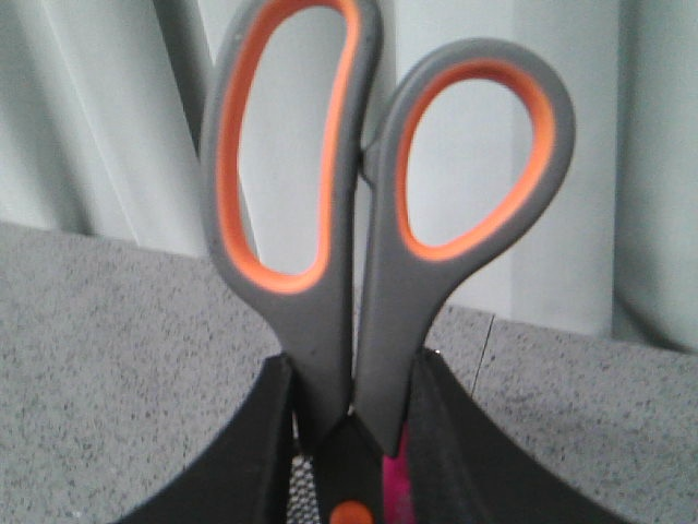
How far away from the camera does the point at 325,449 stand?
0.114 meters

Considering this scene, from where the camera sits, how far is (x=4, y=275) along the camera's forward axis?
418 mm

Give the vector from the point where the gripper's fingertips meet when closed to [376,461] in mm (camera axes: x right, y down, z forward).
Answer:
(5, 15, 2)

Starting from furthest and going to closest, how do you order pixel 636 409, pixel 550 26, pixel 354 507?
pixel 636 409
pixel 550 26
pixel 354 507

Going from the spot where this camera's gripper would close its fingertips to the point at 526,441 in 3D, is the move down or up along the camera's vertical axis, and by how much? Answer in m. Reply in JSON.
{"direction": "down", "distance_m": 0.061}

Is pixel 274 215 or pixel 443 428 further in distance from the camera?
pixel 274 215

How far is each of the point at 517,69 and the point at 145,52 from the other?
298mm

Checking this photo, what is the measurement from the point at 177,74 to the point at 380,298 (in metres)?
0.306

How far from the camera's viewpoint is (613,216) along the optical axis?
30.4 centimetres

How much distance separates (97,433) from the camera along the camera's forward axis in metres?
0.281

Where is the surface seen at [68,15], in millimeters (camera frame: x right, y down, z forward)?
(-175, -144, 330)

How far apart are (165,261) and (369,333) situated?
337 mm

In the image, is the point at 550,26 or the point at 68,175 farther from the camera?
the point at 68,175

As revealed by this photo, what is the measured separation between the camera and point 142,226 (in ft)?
1.394

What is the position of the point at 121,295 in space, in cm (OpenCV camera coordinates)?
(-16.6, 3.2, 38.6)

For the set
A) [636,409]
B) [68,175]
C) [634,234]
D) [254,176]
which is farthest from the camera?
[68,175]

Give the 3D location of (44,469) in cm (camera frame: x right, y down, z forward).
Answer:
(-15.2, 10.8, 26.5)

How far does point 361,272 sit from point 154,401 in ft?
0.533

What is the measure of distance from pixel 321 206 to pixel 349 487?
6.2 cm

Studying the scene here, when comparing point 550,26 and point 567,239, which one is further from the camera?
point 567,239

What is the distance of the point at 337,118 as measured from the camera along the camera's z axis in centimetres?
11.6

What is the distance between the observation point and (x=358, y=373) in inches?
4.63

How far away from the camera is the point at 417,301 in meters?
0.125

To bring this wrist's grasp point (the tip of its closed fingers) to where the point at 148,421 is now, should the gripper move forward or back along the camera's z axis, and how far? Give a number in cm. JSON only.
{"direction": "forward", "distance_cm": 17.0}

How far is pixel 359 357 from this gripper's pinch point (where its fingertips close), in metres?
0.008

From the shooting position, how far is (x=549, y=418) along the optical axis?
27.3 cm
